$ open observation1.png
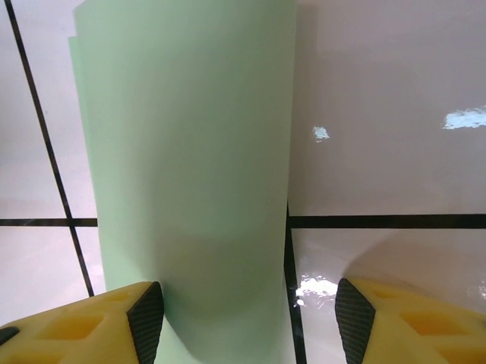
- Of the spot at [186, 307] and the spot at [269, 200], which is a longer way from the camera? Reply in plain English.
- The spot at [186, 307] sits farther back.
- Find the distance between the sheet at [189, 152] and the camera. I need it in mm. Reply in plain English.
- I'd say 98 millimetres.
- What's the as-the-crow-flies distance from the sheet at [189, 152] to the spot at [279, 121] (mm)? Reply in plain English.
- The distance is about 31 millimetres.
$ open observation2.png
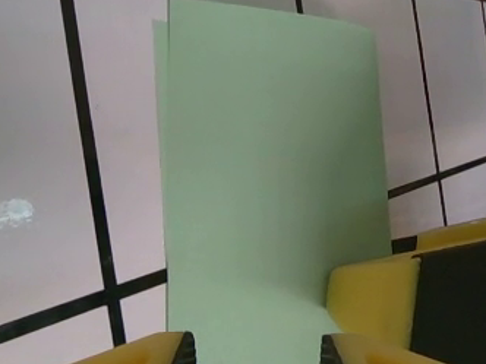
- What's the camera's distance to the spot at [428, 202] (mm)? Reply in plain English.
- Somewhere near 285 millimetres.
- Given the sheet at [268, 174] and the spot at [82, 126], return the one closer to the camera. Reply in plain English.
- The spot at [82, 126], by the look of it.
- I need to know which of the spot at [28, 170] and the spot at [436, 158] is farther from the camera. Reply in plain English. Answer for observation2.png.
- The spot at [436, 158].
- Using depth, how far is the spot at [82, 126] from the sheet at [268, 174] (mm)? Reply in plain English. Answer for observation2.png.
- approx 71 millimetres
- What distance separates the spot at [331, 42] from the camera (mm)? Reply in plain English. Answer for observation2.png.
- The camera is 227 millimetres from the spot at [331, 42].
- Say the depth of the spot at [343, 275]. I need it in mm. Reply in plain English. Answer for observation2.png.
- Close to 178 millimetres.
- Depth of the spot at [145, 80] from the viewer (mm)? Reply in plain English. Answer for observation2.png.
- Approximately 162 millimetres.
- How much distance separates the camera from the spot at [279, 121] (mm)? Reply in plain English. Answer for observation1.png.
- About 87 millimetres.
